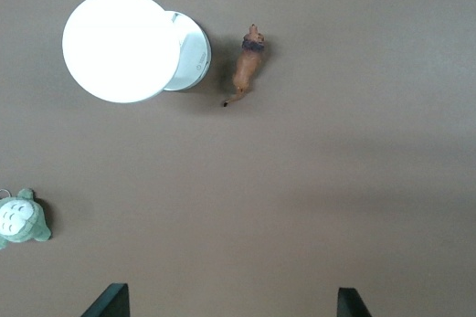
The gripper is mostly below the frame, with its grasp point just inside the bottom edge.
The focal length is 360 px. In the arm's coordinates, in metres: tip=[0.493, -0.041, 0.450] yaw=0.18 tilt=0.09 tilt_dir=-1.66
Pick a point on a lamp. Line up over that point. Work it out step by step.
Lamp: at (130, 50)
Spot straight below the gripper: (256, 163)
Offset right in the image ≈ -0.121 m
Offset up in the image ≈ 0.153 m
Image right, in the arm's axes = (cos(yaw), sin(yaw)) = (cos(0.18), sin(0.18)) = (0.984, 0.179)
Image up, in the arm's axes = (-sin(yaw), cos(yaw)) = (-0.179, 0.984)
Move = offset right × image right + offset up × image up = -0.121 × (0.984, 0.179) + 0.153 × (-0.179, 0.984) = (-0.146, 0.129) m
Goal = tip + move = (0.493, -0.041) + (-0.146, 0.129) = (0.347, 0.088) m
Length of the move = √((-0.146)² + 0.129²) = 0.195 m
Lined up to begin with (within 0.02 m)? 0.195 ≥ 0.02, so no
